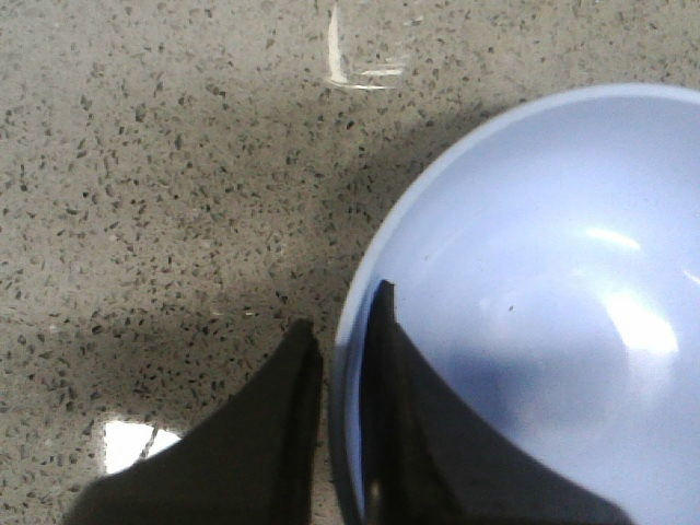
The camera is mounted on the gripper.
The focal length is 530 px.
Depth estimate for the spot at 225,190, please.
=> It's roughly 16.0 cm from the lens.
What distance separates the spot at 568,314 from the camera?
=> 15.9 cm, roughly.
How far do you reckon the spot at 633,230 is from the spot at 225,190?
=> approx 11.9 cm
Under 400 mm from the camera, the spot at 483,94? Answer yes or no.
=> Yes.
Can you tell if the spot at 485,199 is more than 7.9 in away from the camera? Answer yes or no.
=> No.
